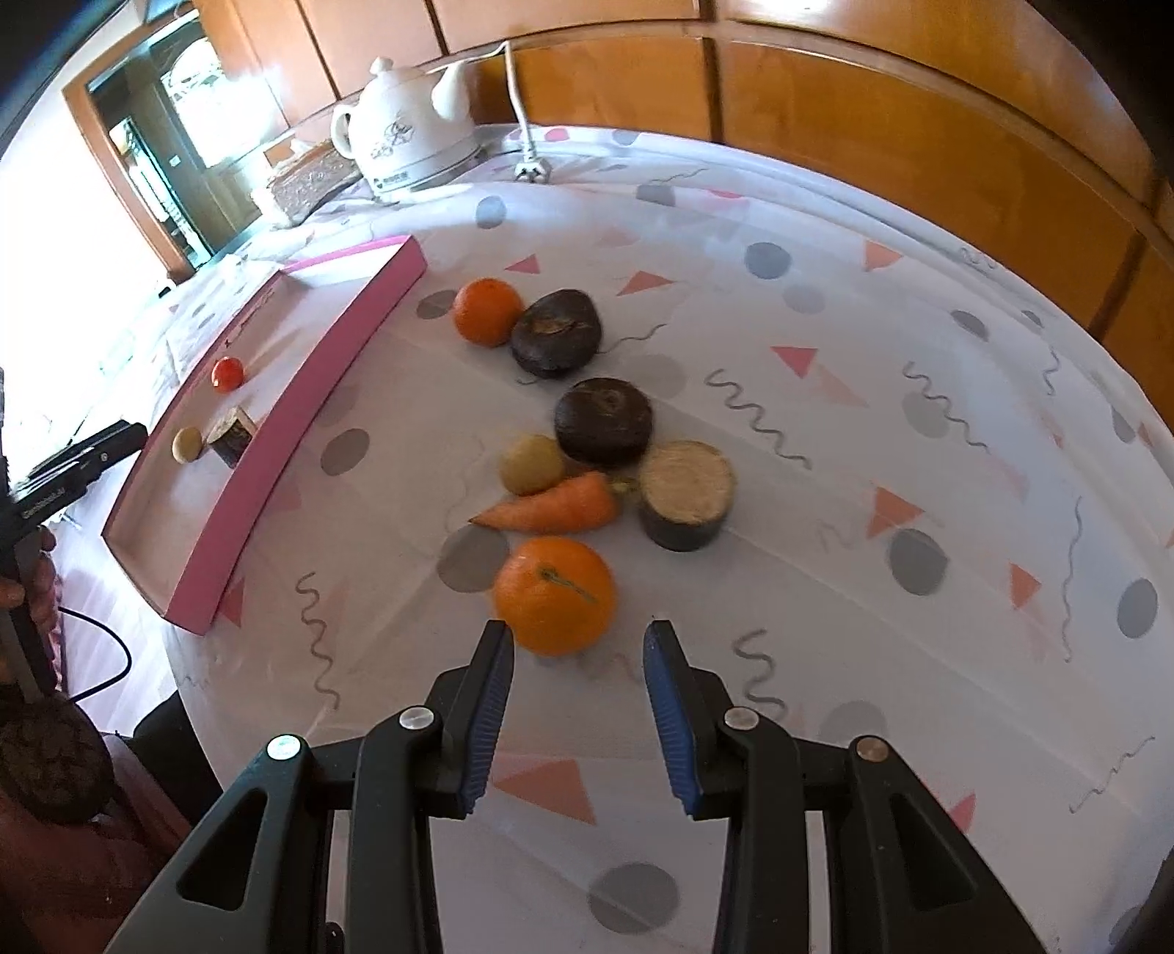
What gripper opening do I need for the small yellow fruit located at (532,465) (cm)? About 2.7 cm, judging by the image.
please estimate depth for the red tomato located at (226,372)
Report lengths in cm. The red tomato located at (226,372) sits about 26.4 cm away.
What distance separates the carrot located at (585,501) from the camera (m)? 0.168 m or so.
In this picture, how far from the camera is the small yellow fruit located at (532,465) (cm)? 17.7 cm, roughly.
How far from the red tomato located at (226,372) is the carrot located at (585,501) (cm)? That's roughly 31.3 cm.
